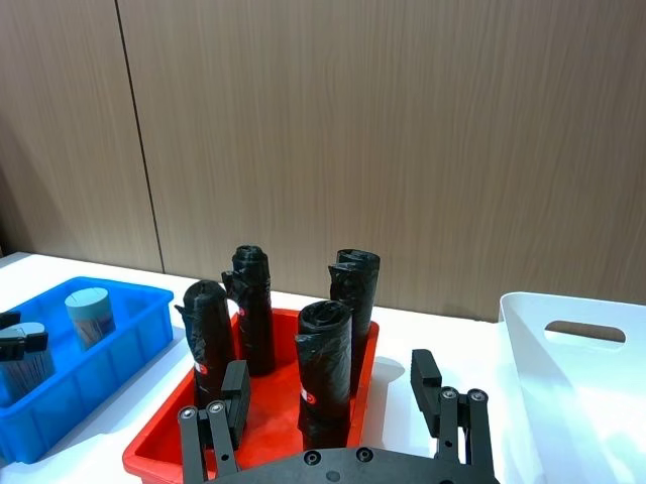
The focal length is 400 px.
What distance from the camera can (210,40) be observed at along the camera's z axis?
1.874ft

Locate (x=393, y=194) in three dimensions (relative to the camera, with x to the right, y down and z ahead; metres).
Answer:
(0.103, -0.070, 0.572)

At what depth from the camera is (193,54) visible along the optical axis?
0.586 meters

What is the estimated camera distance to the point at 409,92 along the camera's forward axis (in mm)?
515

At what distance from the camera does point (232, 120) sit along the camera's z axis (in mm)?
605

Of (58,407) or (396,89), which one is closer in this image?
(58,407)

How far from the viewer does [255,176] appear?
0.627 meters

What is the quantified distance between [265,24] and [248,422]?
1.654 ft

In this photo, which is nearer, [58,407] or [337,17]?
[58,407]

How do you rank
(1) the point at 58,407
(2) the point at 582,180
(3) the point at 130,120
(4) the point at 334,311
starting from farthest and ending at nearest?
(3) the point at 130,120, (2) the point at 582,180, (1) the point at 58,407, (4) the point at 334,311

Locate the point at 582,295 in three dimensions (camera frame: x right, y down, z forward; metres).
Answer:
(0.363, 0.074, 0.546)

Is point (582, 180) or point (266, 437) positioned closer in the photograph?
point (266, 437)

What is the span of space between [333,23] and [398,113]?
0.468 feet

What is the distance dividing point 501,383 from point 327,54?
0.448m

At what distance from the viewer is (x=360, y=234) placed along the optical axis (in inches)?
24.04

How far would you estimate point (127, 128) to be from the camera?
665mm

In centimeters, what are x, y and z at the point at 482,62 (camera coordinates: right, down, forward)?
(19.6, -21.9, 47.7)

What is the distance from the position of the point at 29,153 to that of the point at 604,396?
0.985m

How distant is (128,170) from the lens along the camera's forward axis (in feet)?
2.285

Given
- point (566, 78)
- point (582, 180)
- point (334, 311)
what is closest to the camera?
point (334, 311)

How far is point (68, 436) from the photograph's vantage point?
40.4 centimetres

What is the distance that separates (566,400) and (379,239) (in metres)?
0.308
